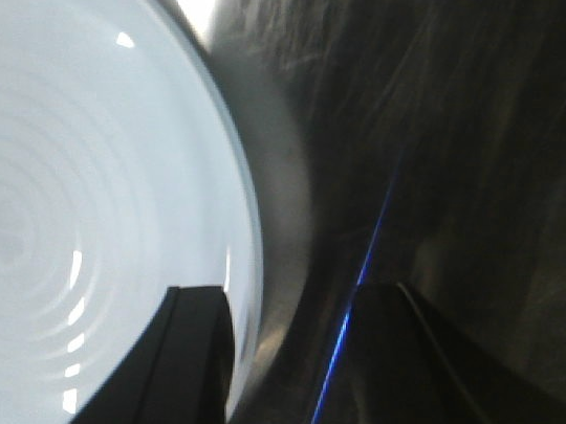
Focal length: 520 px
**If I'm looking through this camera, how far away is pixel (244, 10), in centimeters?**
14.3 cm

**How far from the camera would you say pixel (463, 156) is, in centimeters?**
13.3 cm

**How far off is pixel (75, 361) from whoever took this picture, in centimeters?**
17.0 cm

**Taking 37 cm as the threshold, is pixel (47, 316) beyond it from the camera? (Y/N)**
N

